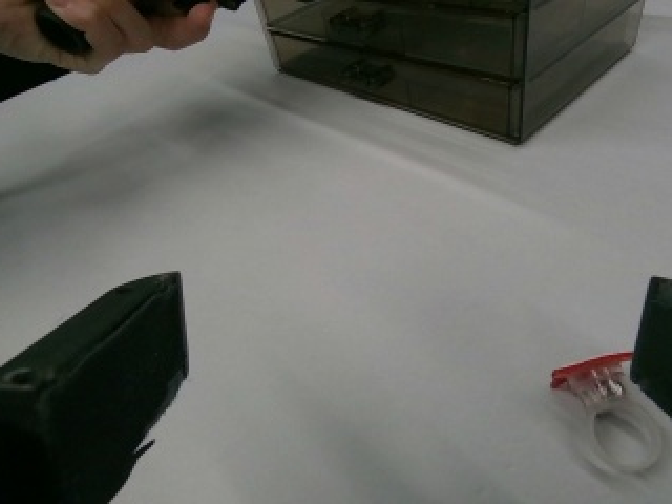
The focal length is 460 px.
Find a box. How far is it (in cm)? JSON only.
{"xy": [481, 64], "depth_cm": 23.4}
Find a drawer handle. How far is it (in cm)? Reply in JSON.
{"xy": [370, 74], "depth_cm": 30.2}
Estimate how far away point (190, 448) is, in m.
0.162
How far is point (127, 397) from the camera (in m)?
0.065
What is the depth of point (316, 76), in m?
0.352
